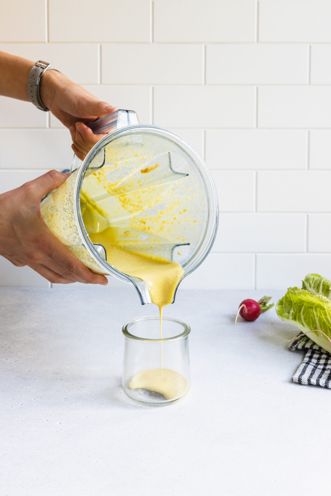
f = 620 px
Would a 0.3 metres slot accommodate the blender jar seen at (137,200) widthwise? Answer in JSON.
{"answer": true}
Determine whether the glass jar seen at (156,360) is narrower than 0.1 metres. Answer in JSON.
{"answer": true}
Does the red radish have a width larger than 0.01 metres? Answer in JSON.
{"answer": true}
